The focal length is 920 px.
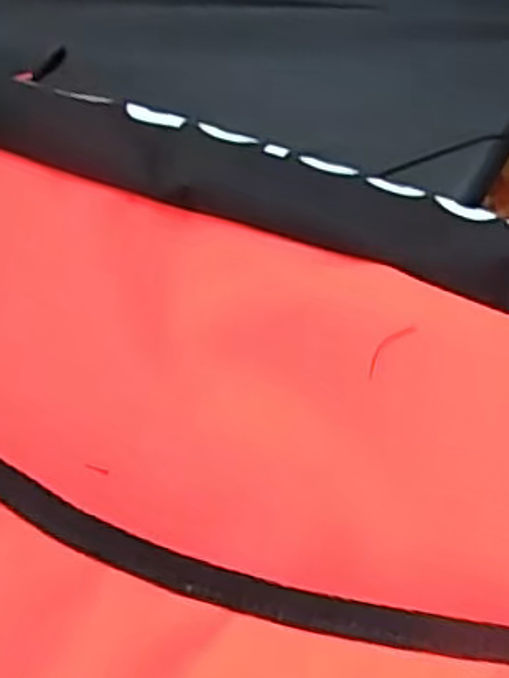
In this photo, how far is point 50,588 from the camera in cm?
25.2

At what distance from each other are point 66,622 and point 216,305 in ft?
0.37

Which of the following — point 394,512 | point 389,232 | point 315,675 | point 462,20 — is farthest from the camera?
point 462,20

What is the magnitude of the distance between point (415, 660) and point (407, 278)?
0.13 m

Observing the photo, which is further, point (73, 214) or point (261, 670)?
point (73, 214)

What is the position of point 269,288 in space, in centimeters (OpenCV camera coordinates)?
(0.5, -1.8, 31.9)

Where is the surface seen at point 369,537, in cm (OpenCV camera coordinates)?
(3.5, 6.0, 28.0)

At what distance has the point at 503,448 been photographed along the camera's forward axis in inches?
10.99

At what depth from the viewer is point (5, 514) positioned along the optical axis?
260mm

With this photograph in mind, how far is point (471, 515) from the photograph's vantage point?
10.88 inches

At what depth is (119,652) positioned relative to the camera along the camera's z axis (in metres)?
0.25

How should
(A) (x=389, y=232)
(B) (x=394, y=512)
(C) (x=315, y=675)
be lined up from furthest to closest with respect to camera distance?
(A) (x=389, y=232) → (B) (x=394, y=512) → (C) (x=315, y=675)

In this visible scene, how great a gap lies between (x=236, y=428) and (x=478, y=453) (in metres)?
0.08

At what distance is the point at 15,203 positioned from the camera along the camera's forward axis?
0.34 m

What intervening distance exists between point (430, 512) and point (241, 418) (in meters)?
0.07

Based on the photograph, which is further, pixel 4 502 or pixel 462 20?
pixel 462 20

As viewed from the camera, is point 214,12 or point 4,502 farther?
point 214,12

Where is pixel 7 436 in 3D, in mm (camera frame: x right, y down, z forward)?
(-77, 30, 301)

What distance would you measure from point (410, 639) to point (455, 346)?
0.10m

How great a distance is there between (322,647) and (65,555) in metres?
0.07

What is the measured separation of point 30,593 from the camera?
25.2 centimetres

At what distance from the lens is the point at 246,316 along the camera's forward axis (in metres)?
0.31

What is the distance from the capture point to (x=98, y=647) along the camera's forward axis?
0.25 m
